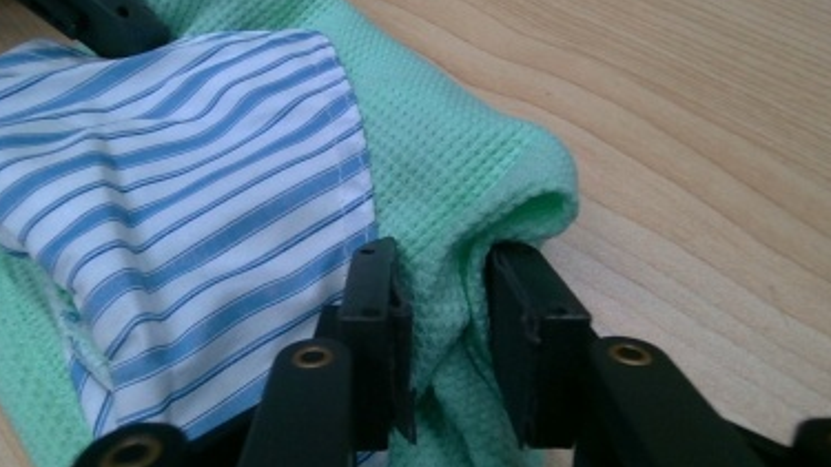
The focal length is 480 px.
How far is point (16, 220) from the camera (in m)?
0.084
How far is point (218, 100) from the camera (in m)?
0.110
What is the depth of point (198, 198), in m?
0.092
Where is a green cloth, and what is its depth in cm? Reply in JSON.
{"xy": [475, 180], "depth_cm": 9.1}
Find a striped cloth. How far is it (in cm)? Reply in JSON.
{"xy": [158, 169], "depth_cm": 9.6}
